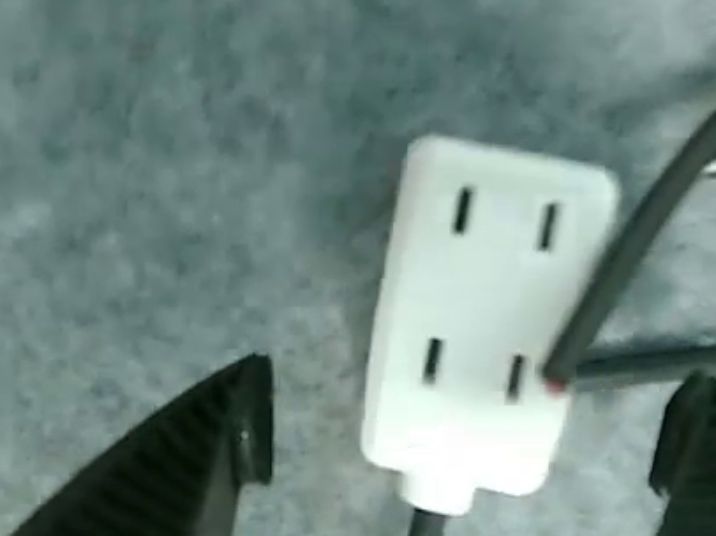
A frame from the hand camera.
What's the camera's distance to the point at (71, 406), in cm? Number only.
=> 13.2
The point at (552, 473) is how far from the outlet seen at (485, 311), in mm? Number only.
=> 38
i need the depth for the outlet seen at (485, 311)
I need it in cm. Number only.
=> 11.8
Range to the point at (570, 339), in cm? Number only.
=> 10.5
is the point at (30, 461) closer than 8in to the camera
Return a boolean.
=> True
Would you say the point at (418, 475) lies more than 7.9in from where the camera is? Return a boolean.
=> False
